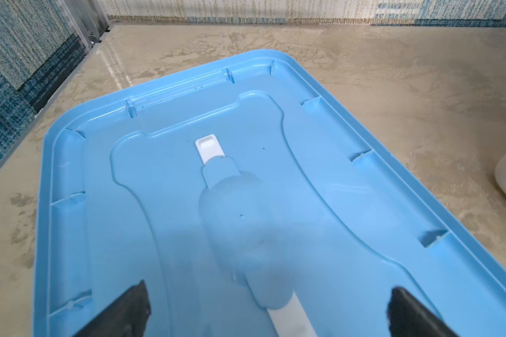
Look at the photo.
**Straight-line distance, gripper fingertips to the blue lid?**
Approx. 7.9 cm.

